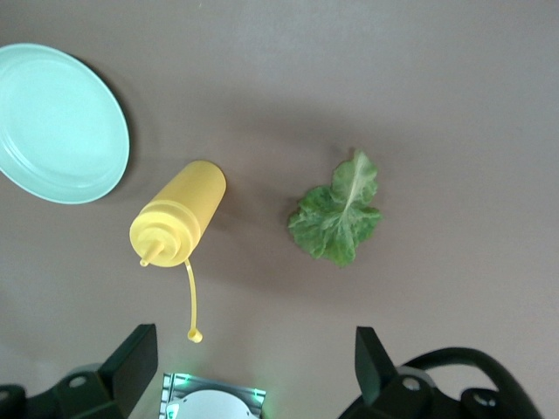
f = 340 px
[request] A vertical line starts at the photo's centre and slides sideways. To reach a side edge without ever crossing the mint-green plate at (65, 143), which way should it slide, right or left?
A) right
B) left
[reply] A)
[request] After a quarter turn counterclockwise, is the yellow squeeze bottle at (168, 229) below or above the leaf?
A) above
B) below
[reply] B)
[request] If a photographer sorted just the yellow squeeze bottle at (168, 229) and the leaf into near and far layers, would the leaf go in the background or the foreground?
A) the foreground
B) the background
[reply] B)
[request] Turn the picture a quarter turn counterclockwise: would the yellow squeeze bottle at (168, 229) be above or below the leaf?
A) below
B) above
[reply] A)
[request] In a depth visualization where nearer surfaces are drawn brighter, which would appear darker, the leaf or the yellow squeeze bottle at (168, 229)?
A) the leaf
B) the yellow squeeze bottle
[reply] A)
